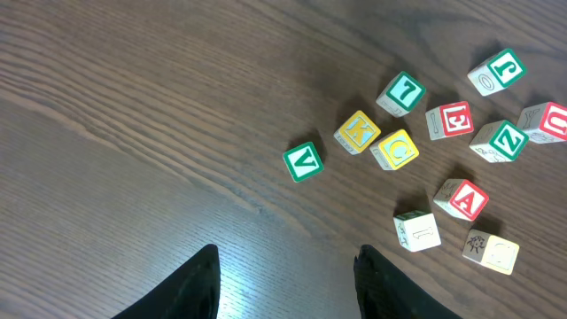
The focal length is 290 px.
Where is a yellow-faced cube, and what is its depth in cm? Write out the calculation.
Pixel: (357, 133)
Edges: (344, 146), (370, 120)
Size in the image = √((370 - 344)² + (146 - 120)²) = 37 px
Actual size ≈ 3.4 cm
Depth = focal length · actual size / size in the image = 290 · 3.4 / 37 = 26.6 cm
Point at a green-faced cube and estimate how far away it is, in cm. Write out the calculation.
Pixel: (499, 142)
Edges: (486, 160), (512, 124)
Size in the image = √((512 - 486)² + (160 - 124)²) = 44 px
Actual size ≈ 4.1 cm
Depth = focal length · actual size / size in the image = 290 · 4.1 / 44 = 27.0 cm
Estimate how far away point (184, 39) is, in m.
0.307
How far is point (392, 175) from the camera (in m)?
0.300
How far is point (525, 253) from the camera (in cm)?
29.6
